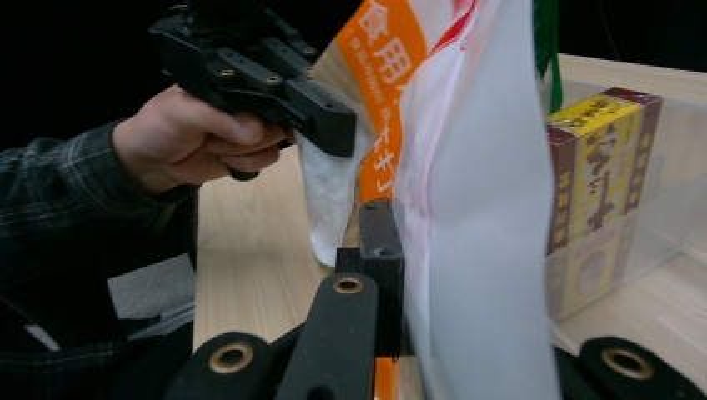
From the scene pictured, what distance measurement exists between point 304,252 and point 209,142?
143 mm

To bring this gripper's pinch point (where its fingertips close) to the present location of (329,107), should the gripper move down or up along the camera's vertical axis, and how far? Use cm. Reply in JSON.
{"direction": "up", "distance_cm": 4.8}

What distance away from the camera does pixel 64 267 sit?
1.223 ft

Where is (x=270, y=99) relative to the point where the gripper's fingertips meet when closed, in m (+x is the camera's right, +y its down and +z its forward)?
(-0.048, -0.055, 0.061)

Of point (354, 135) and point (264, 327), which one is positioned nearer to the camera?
point (354, 135)

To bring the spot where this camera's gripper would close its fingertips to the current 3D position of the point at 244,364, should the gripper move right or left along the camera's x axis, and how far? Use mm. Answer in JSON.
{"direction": "left", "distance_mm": 25}

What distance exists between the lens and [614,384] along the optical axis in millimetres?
51

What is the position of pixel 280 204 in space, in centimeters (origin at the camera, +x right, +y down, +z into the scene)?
(-8.5, 0.5, 42.8)

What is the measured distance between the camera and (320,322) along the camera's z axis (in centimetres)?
6.1

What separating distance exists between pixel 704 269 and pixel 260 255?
1.098 ft

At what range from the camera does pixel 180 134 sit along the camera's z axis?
228 millimetres

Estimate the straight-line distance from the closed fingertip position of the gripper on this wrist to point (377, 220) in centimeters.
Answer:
1.6

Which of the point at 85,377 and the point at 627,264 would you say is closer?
the point at 627,264

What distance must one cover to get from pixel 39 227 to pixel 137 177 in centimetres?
11.1

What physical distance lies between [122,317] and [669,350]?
1.63m

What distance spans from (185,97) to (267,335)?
0.18 meters

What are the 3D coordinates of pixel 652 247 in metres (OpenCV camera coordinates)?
(0.180, 0.029, 0.216)

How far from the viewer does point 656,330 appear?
20.0 cm

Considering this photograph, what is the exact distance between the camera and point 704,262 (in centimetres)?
22.4

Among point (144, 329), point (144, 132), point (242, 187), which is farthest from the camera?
point (144, 329)

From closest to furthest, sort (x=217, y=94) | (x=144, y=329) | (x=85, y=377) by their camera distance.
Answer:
1. (x=217, y=94)
2. (x=85, y=377)
3. (x=144, y=329)

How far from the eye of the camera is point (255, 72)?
0.18 m

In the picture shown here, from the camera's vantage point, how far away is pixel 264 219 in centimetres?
41.1

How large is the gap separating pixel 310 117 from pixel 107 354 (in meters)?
0.39

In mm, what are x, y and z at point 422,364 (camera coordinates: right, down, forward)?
(13, 32, 70)

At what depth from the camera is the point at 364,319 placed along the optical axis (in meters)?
0.06

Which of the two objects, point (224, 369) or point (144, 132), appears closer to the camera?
point (224, 369)
